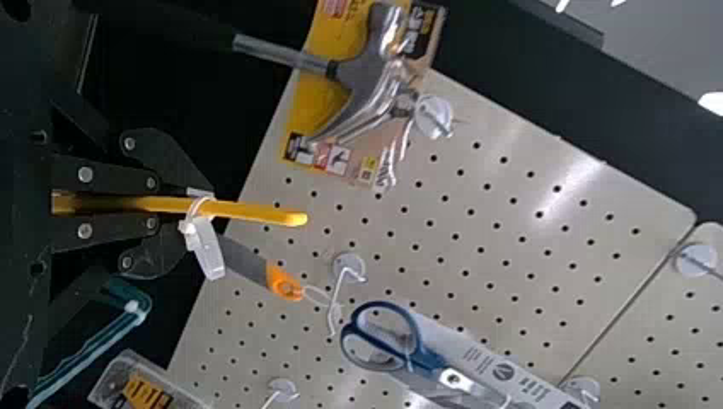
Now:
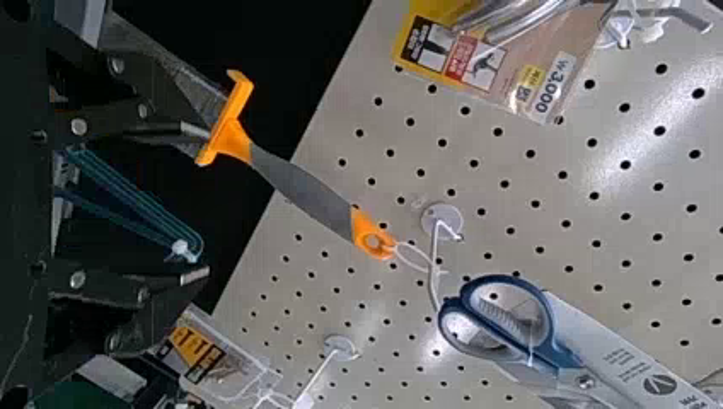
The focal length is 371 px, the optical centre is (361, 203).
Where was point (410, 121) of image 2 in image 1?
[313, 193]
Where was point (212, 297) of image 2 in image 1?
[165, 357]
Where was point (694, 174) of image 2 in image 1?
[517, 215]
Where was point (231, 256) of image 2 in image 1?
[181, 317]
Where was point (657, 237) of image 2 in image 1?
[505, 263]
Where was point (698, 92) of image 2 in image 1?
[504, 159]
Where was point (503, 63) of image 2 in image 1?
[351, 157]
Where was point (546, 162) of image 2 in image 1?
[415, 215]
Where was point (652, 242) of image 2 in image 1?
[503, 267]
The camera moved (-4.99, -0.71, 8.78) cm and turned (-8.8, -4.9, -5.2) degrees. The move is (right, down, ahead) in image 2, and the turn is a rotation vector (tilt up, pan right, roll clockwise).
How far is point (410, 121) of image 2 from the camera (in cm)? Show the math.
Match in image 1: (313, 193)
Lens distortion: small
Without the rotation = (313, 193) rotated by (8.8, 4.9, 5.2) degrees = (348, 133)
Disparity in x = 348 - 410 = -62 px
Pixels from centre = 348 - 361 = -13 px
Depth = (focal length * move right - pixels from centre * move ahead) / disparity = (371 * (-4.99) - (-13) * 8.78) / (-62) = (-1851.29 - (-114.14)) / (-62) = -1737.15 / (-62) = 28.0 cm
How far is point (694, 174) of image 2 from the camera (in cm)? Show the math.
Match in image 1: (517, 215)
Lens distortion: small
Without the rotation = (517, 215) rotated by (8.8, 4.9, 5.2) degrees = (557, 173)
Disparity in x = 557 - 694 = -137 px
Pixels from centre = 557 - 361 = 196 px
Depth = (focal length * move right - pixels from centre * move ahead) / disparity = (371 * (-4.99) - 196 * 8.78) / (-137) = (-1851.29 - 1720.88) / (-137) = -3572.17 / (-137) = 26.1 cm
